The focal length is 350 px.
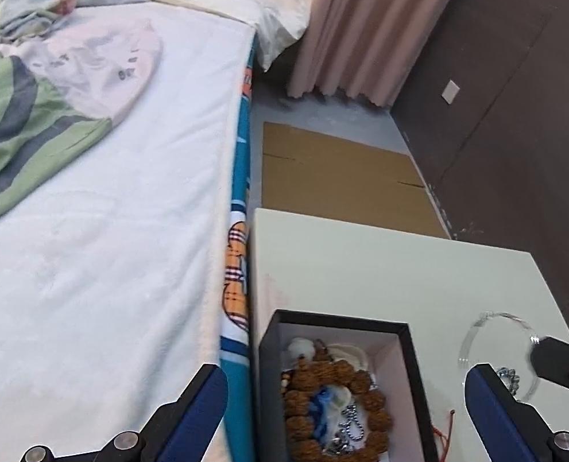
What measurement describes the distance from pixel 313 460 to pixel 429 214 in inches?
48.09

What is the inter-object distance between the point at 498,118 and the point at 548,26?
0.406 meters

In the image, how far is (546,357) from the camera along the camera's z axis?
11.6 centimetres

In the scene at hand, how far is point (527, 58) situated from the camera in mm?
887

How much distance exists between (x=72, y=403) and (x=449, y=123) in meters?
1.489

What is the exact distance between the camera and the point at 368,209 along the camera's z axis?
3.894 feet

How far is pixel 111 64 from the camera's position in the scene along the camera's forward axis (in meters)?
0.493

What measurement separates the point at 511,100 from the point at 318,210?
772mm

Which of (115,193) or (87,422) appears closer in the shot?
(87,422)

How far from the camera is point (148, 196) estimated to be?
1.137ft

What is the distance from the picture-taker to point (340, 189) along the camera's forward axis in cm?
122.4

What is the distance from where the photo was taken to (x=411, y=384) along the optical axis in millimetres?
221

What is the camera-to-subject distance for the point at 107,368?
0.219 metres

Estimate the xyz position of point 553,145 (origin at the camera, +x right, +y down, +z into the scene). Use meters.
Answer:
(0.756, -0.277, 0.782)

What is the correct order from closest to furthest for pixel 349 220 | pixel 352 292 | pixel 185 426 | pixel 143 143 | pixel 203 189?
pixel 185 426
pixel 352 292
pixel 203 189
pixel 143 143
pixel 349 220

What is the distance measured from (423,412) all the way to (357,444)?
56 millimetres

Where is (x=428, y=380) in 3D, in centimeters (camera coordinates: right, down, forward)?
(12.9, 13.6, 28.2)

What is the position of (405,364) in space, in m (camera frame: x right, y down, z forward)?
(0.087, 0.097, 0.232)

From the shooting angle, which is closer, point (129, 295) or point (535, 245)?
point (129, 295)

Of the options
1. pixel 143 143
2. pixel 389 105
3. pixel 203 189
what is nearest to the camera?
pixel 203 189

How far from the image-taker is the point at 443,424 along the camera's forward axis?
0.828 ft

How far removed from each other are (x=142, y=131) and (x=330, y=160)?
3.238 ft

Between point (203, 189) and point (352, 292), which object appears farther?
point (203, 189)
